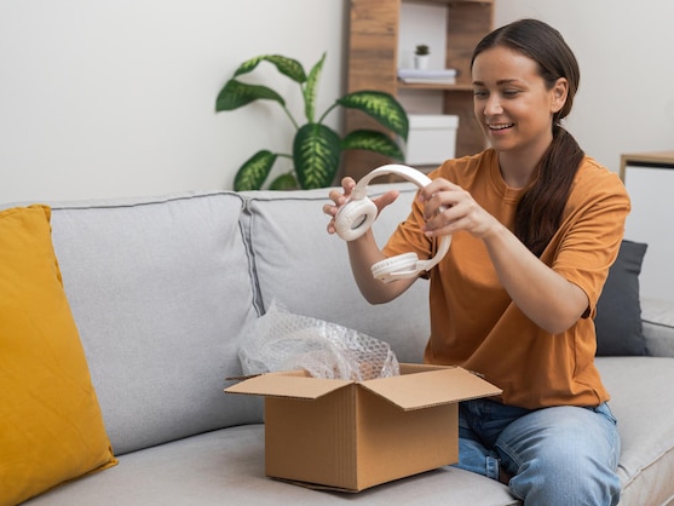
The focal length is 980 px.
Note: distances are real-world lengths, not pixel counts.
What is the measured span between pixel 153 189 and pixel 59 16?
70 centimetres

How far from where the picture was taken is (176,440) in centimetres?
180

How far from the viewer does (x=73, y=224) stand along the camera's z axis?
1717 millimetres

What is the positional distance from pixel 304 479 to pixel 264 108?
261cm

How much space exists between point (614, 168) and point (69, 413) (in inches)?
131

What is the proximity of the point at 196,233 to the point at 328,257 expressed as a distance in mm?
316

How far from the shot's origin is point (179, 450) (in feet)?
5.65

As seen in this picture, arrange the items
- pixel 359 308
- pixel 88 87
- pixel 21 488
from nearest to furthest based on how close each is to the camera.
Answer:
pixel 21 488, pixel 359 308, pixel 88 87

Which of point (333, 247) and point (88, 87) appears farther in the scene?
point (88, 87)

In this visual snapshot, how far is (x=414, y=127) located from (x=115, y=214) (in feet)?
8.14

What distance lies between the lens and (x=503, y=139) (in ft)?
5.64

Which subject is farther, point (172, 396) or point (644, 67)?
point (644, 67)

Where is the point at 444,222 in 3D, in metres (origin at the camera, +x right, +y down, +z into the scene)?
(0.16, -0.05, 1.46)

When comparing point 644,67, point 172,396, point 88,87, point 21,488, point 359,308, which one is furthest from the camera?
point 644,67

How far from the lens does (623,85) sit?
166 inches

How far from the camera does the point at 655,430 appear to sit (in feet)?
6.16

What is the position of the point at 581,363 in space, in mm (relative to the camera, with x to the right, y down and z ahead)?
(432, 196, 1731)

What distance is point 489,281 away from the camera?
1.73m

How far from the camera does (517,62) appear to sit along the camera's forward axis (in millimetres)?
1706

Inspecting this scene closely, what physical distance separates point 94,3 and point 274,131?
3.10 ft

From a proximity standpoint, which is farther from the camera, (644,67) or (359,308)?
(644,67)

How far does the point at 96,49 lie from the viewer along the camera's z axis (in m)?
3.34

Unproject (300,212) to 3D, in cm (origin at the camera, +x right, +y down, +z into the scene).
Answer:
(-8, -9, 210)
